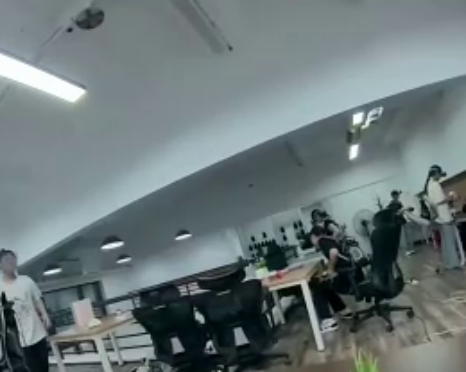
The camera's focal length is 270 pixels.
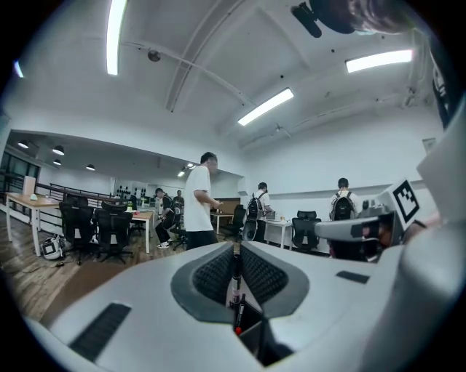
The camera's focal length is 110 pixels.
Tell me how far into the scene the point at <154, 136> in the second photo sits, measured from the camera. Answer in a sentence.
In camera coordinates, the point at <154, 136> in the second photo has a depth of 2.17 m.
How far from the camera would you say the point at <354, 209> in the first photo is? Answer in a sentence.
The point at <354, 209> in the first photo appears at a camera distance of 4.76 m.
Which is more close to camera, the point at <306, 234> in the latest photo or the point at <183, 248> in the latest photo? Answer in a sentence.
Comparing the point at <306, 234> in the latest photo with the point at <183, 248> in the latest photo, the nearer to the camera is the point at <306, 234> in the latest photo.
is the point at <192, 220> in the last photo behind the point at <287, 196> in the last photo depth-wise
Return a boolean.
false
